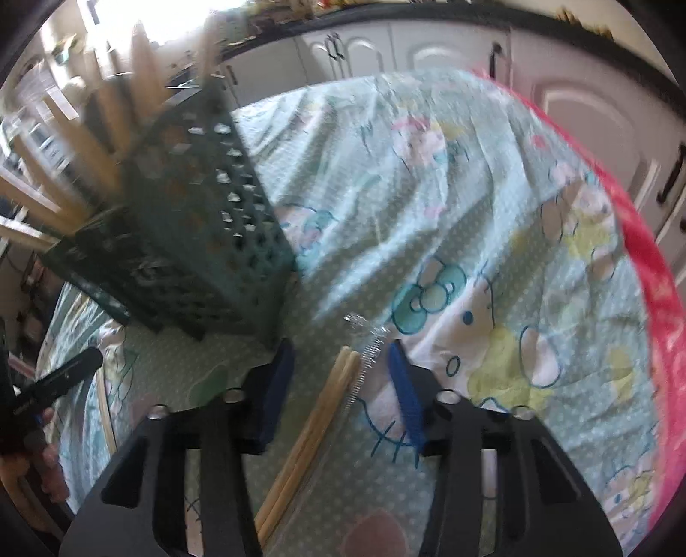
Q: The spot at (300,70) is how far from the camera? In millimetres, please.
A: 1081 millimetres
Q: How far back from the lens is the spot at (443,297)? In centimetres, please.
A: 13.1 centimetres
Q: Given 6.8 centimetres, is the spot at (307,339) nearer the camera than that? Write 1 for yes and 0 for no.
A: 0
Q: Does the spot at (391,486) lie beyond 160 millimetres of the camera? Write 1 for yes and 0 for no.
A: 0
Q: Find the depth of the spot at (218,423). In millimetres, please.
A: 63 millimetres
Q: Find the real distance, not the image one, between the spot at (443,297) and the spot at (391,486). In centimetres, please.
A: 9.8 centimetres
